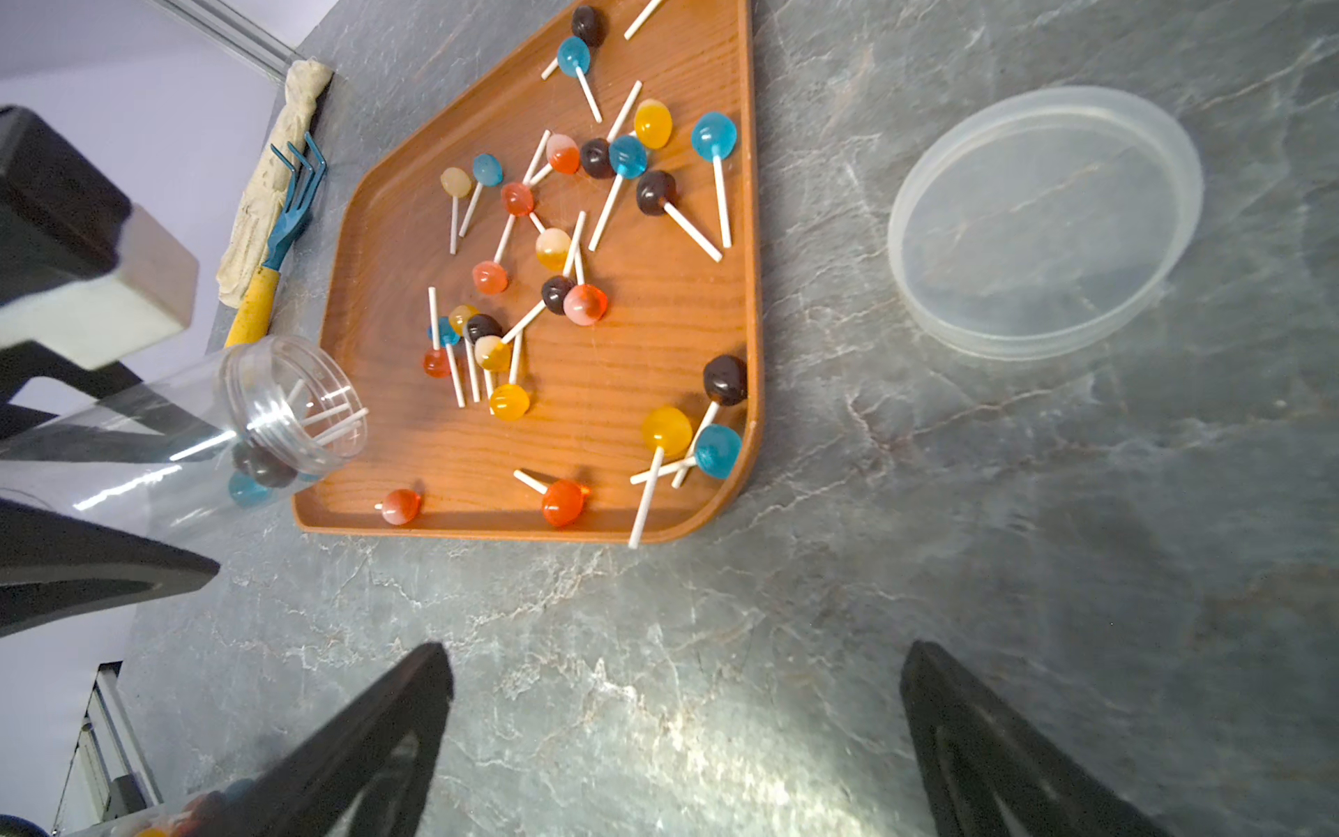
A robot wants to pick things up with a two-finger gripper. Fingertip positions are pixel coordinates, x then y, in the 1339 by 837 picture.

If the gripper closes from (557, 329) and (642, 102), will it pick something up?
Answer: Yes

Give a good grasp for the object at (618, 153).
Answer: [[531, 271], [621, 234]]

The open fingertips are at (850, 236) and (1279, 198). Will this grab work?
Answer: Yes

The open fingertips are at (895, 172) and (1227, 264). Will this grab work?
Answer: Yes

